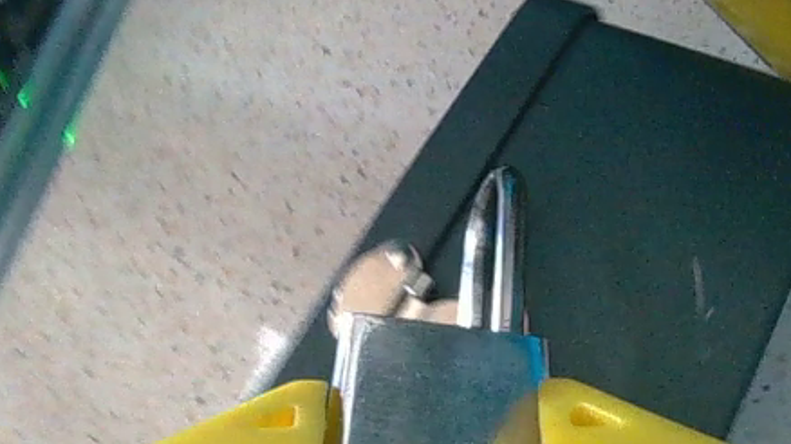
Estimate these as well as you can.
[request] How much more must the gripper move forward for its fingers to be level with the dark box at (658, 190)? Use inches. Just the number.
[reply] 1.8
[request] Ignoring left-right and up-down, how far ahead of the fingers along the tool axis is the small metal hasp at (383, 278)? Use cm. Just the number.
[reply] 3.4
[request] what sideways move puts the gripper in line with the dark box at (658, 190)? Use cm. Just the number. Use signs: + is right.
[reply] 4.1
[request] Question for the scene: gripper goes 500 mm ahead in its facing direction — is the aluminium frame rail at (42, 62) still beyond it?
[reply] No.
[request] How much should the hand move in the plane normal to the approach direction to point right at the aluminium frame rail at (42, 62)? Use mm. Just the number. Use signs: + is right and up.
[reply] -224, -57
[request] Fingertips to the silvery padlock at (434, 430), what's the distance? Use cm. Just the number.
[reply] 1.3
